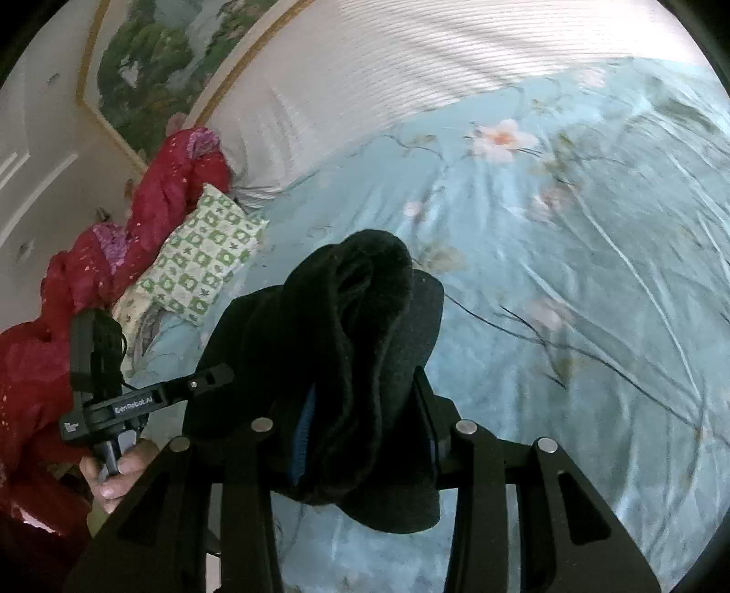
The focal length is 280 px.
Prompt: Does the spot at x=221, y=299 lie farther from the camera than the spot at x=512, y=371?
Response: Yes.

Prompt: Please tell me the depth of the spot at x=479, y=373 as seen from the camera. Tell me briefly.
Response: I'd say 181 mm.

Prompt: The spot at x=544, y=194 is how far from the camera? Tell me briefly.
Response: Roughly 236 mm from the viewpoint.

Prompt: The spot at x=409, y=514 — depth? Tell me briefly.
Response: It's about 84 mm away.

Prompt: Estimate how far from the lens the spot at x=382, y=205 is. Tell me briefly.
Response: Roughly 406 mm.

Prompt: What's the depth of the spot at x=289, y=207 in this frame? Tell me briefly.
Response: Close to 653 mm.

